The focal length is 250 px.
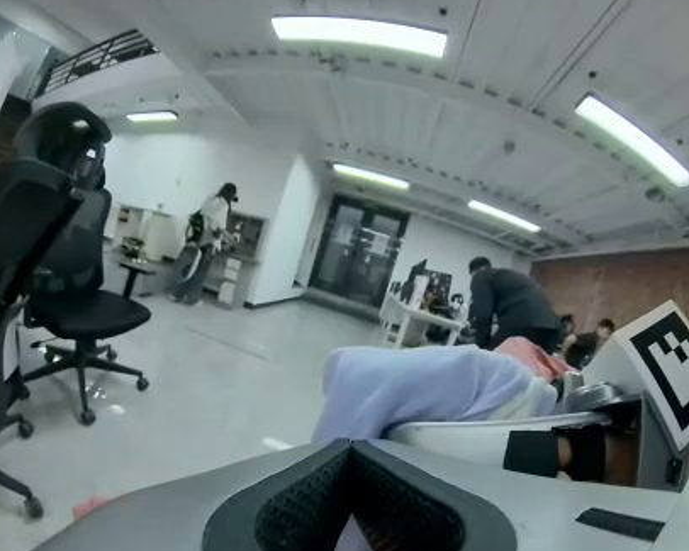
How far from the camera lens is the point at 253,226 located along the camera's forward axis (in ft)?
11.628

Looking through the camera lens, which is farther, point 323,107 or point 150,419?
point 323,107

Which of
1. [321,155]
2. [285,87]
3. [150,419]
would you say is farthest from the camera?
[321,155]

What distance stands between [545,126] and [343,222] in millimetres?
3438

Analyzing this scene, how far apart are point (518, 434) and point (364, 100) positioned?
348.8 cm

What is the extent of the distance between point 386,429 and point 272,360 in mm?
2198

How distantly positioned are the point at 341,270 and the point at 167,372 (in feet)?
11.956

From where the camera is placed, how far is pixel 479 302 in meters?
1.469

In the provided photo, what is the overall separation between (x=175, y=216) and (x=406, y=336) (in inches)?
156.41

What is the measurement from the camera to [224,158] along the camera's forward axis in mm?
3698

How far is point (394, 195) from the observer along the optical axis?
4625 millimetres

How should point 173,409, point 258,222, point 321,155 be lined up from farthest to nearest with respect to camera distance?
1. point 321,155
2. point 258,222
3. point 173,409

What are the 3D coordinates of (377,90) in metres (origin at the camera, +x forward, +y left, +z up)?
(2.572, -0.351, 2.037)

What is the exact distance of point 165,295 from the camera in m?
2.872

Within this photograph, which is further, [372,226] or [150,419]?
[372,226]

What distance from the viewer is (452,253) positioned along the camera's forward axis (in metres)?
4.559

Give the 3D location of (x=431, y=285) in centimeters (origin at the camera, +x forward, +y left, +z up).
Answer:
(242.4, -84.5, -8.7)

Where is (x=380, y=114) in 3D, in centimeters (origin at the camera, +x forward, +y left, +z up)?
(301.0, -44.3, 202.1)

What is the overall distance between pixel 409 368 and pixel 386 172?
4.431 meters

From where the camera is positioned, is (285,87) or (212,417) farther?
(285,87)

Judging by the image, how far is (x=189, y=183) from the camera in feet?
12.321

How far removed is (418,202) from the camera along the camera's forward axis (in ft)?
15.087

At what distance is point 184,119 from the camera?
383.4cm
